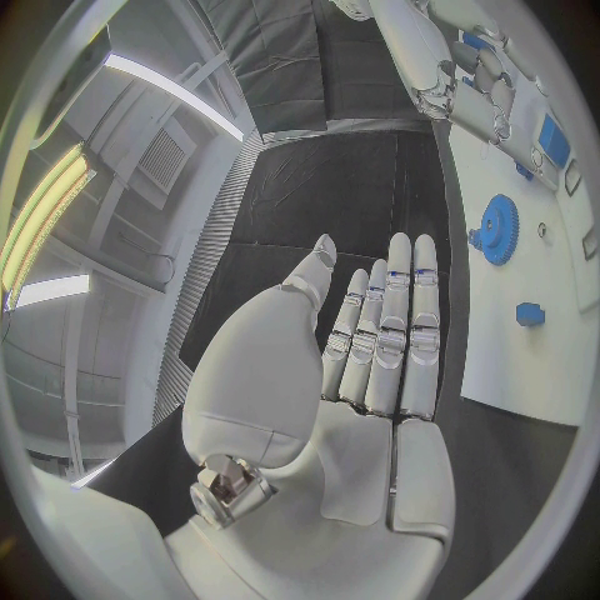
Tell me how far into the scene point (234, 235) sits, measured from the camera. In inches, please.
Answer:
Its depth is about 42.8 in.
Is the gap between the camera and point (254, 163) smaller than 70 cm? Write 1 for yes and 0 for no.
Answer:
0
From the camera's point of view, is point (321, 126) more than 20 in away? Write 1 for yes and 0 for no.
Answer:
1
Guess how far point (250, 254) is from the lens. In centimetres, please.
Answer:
It's about 97.1 cm away.
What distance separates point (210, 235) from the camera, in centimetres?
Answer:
Roughly 125.8 cm.
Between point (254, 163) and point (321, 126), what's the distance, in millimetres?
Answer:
The distance is about 608 mm.
